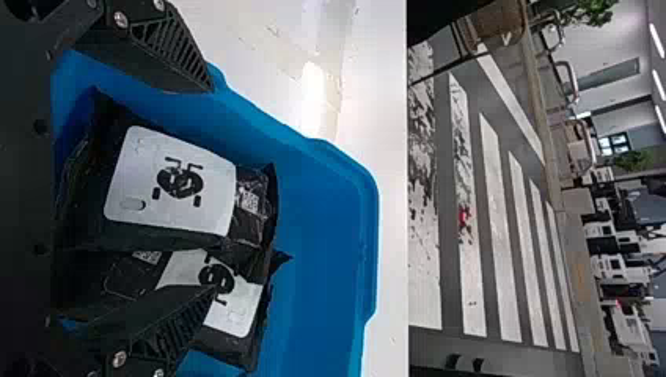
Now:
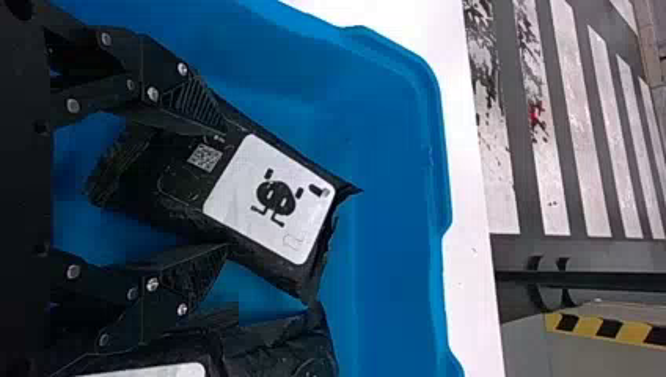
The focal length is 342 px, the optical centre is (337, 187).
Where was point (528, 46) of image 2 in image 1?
[461, 158]
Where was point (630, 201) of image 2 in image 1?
[538, 310]
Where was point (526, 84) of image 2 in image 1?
[458, 190]
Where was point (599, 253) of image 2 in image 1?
[511, 358]
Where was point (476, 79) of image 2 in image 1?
[416, 178]
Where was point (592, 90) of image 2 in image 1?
[511, 205]
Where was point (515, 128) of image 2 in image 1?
[446, 227]
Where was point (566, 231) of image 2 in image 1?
[483, 332]
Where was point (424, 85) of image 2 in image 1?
[366, 191]
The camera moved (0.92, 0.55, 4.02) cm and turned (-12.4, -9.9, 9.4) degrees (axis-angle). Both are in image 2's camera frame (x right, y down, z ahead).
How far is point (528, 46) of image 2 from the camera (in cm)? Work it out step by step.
Same point in image 1: (461, 158)
Lens distortion: small
Corrected for the turn = (461, 158) rotated by (12.4, 9.9, -9.4) degrees = (528, 47)
Shift in y = 47 − 46 = 1 px, too small to triangulate
Depth ≈ 247.7 cm
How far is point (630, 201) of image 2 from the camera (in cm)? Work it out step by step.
Same point in image 1: (538, 310)
Lens distortion: small
Corrected for the turn = (538, 310) rotated by (12.4, 9.9, -9.4) degrees = (629, 200)
Shift in x = 629 − 630 = -1 px, too small to triangulate
Depth ≈ 327.8 cm
